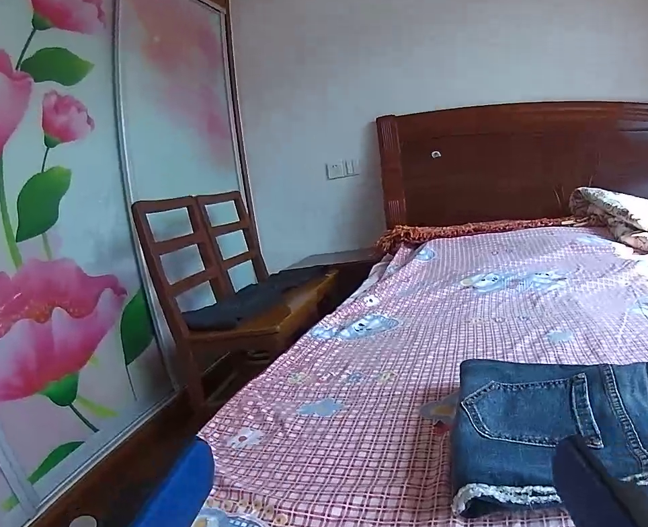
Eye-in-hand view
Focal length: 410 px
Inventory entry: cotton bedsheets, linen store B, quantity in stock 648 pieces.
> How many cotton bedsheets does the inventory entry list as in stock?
648 pieces
> In terms of distance to the camera, which is greater: the surface at (243, 47) or the surface at (472, 84)?
The surface at (243, 47).
> Of the pink checked bedsheet at (355, 480) and the wooden chair at (227, 285), is the latter farther from the camera?
Yes.
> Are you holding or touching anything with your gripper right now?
Possibly touching the folded denim
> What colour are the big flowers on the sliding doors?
The big flowers are pink.
> What's the distance from my viewpoint to the surface at (499, 435)? Round it.
33 cm.
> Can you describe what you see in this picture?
A bedroom with a bed that has a wooden headboard and a checked sheet, folded denim lying on it, wooden chairs beside it, and sliding doors decorated with large flowers.
> Tell me how far into the scene the surface at (433, 371) sits, measured from the camera. Round it.
56 cm.
